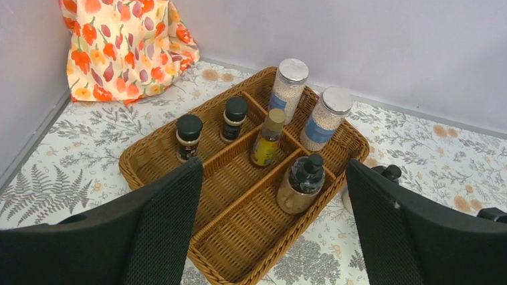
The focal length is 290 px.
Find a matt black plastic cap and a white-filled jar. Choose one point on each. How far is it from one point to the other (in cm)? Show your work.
Matt black plastic cap: at (188, 124), depth ≈ 46.4 cm
White-filled jar: at (293, 71), depth ≈ 52.6 cm
Difference across the image ≈ 19.7 cm
Depth difference = 52.6 - 46.4 = 6.2 cm
Total distance = √(difference across the image² + depth difference²) = √(19.7² + 6.2²) = 20.7 cm
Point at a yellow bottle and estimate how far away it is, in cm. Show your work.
Position in the image: (265, 147)
Edges: (259, 133), (278, 141)
Size in pixels = √((278 - 259)² + (141 - 133)²) = 21 px
Physical size ≈ 3.6 cm
Depth = focal length · physical size / size in pixels = 290 · 3.6 / 21 = 49.7 cm
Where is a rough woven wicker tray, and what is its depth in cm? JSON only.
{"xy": [245, 231], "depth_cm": 49.1}
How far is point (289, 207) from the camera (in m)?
0.505
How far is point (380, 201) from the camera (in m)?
0.101
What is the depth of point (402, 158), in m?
0.678
